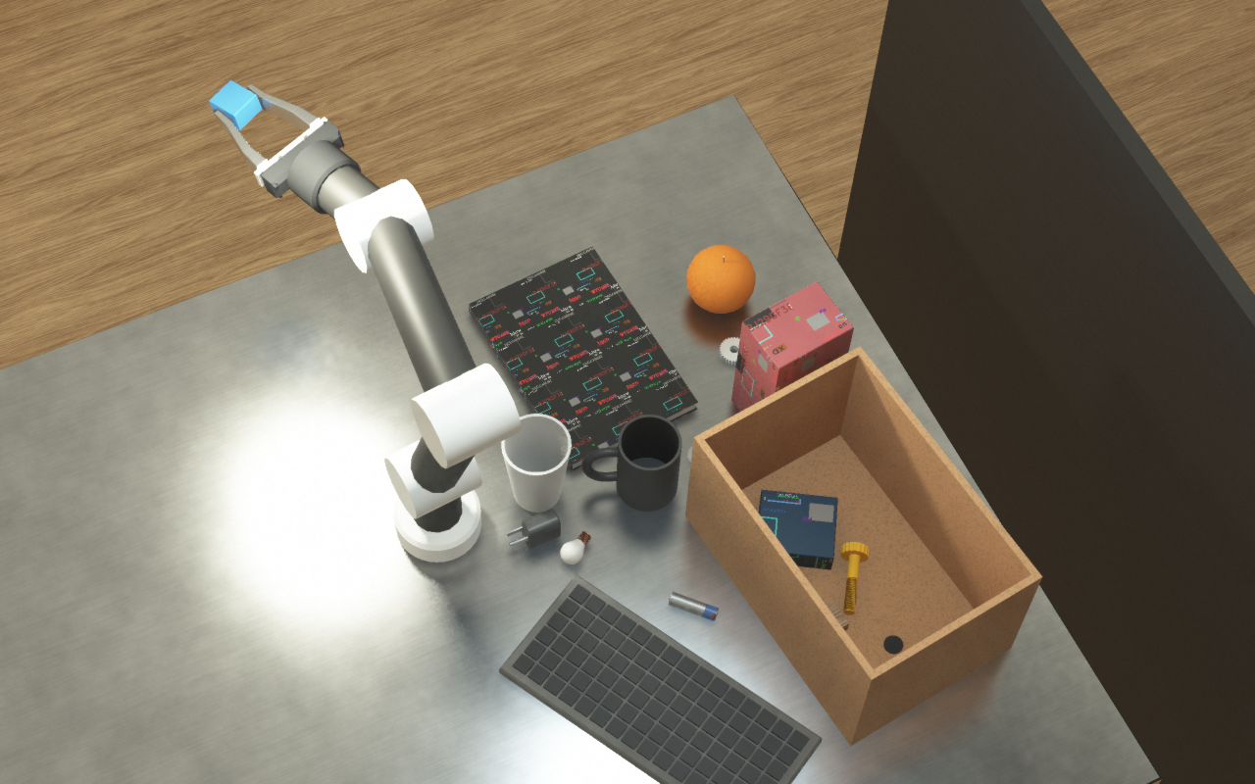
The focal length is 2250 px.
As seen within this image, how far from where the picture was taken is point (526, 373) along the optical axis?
241.5 cm

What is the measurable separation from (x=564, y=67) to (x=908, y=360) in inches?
41.49

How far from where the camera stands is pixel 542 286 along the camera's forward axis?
2471 millimetres

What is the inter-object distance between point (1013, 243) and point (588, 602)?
2.220 ft

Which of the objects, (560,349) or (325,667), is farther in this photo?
(560,349)

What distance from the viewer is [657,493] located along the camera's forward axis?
2.322 m

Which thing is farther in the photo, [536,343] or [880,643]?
[536,343]

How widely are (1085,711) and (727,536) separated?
0.399 m

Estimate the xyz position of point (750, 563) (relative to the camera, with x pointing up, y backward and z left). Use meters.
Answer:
(-0.171, -2.238, -0.122)

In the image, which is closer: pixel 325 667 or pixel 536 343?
pixel 325 667

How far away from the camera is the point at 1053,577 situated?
282.8cm

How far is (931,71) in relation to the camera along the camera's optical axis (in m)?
2.598

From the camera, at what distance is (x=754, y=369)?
231.8cm

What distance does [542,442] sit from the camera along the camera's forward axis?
232.6 centimetres

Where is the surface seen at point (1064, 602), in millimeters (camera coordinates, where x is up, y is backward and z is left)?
(-264, -2825, -548)

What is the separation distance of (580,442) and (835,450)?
0.271 metres

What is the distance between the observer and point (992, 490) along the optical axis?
2.906 meters
